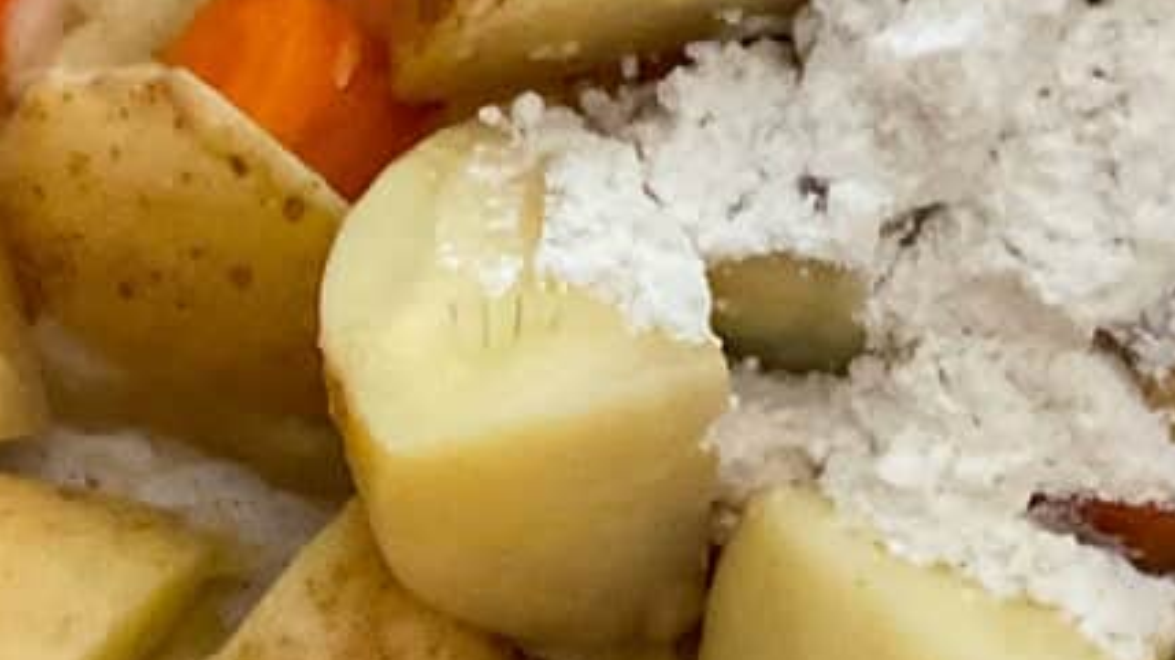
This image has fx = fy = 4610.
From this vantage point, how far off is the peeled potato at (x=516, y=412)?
31.3 cm
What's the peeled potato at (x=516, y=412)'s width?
2.7 cm
